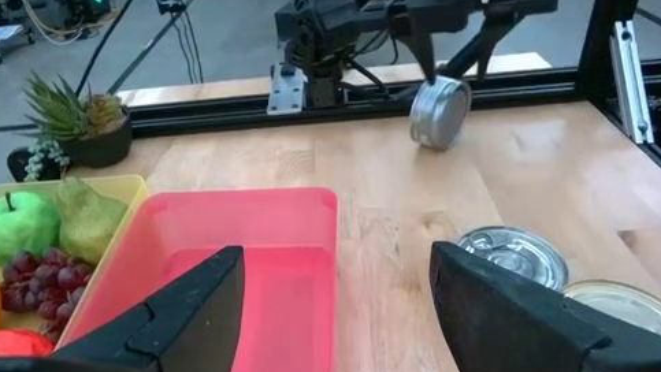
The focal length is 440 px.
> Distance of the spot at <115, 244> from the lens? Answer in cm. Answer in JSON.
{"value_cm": 37.1}
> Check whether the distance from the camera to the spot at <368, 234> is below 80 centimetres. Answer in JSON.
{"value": true}
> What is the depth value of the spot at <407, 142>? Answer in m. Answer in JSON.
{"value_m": 0.576}
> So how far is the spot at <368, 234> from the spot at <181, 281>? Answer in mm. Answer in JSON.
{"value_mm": 374}
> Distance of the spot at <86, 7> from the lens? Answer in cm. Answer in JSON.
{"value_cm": 392.9}
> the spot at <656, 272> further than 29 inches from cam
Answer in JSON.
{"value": false}
